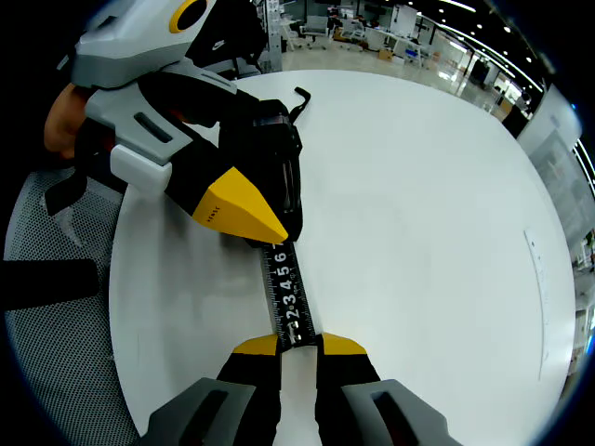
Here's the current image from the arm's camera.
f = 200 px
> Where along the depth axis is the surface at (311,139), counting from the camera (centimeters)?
19.6
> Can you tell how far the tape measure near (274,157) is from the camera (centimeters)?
9.9
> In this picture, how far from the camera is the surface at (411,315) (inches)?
5.1
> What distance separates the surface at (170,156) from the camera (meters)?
0.074
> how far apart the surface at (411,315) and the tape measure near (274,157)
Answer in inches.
5.9
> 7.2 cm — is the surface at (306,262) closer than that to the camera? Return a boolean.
False
